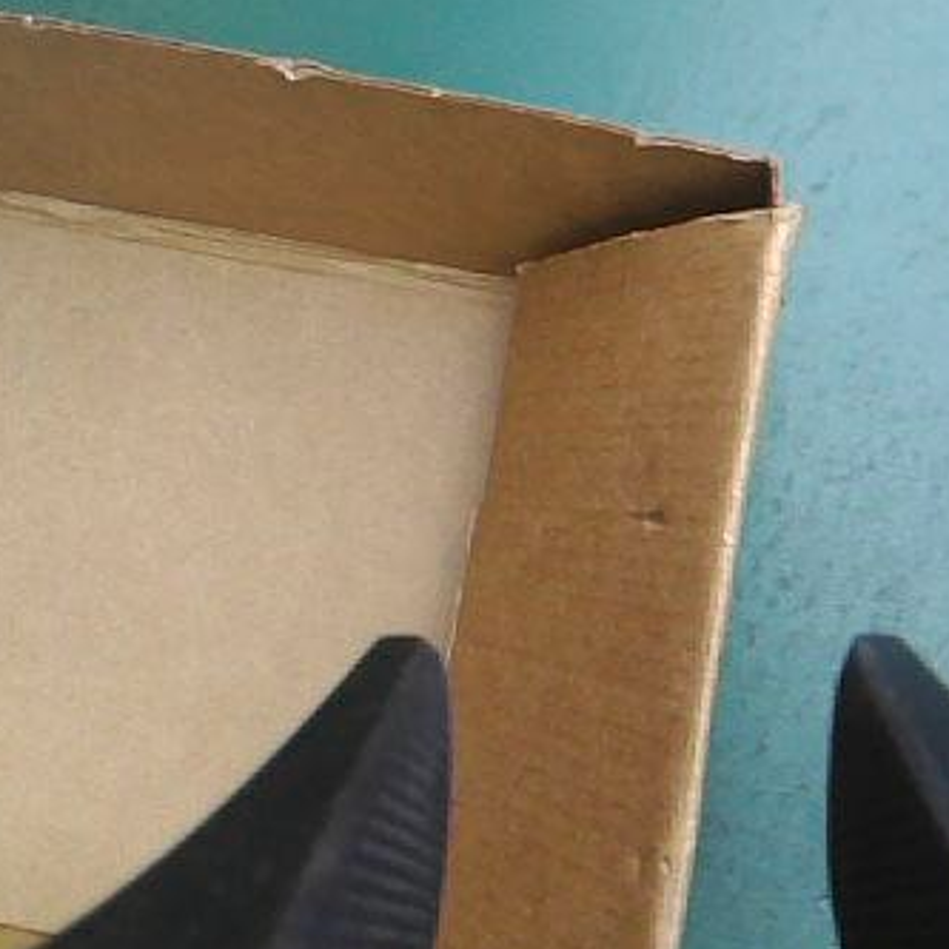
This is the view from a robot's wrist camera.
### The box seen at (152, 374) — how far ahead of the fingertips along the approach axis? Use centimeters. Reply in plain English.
The fingertips would draw even with the box seen at (152, 374) after a forward move of 21.2 centimeters.

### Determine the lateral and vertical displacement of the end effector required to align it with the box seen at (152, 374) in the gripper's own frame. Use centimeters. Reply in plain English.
In the gripper's own frame, pointing the fingers straight at the box seen at (152, 374) calls for a shift of 11.3 centimeters left and 4.8 centimeters down.

